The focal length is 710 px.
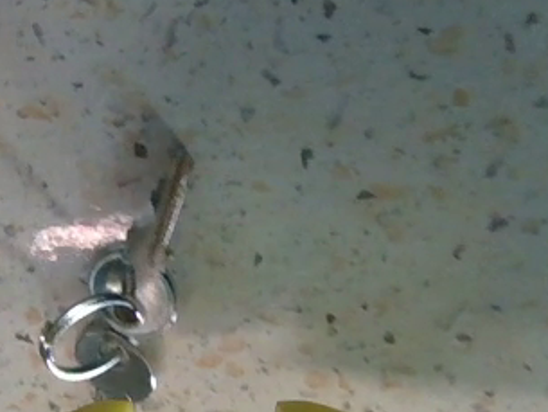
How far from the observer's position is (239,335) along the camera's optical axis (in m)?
0.105

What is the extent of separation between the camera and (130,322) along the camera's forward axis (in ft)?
0.351

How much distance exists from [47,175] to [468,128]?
0.184 ft

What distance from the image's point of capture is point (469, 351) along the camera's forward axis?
3.99 inches

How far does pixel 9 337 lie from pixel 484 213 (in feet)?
0.246

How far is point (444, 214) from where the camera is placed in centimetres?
9.2

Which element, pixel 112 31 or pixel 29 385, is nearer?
pixel 112 31

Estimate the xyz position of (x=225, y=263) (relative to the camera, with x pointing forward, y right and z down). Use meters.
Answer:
(0.100, -0.007, 0.008)

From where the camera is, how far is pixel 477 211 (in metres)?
0.091

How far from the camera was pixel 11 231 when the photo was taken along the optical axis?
102 millimetres

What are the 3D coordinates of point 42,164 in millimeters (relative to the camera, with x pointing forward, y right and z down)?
(96, -33, -6)

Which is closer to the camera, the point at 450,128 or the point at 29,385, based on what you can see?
the point at 450,128

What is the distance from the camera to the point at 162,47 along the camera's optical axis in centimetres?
8.7

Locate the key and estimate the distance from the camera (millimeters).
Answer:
(160, 207), 97 millimeters

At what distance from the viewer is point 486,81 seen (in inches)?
3.30

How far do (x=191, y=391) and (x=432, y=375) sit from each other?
36 millimetres

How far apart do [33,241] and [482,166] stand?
0.064 meters
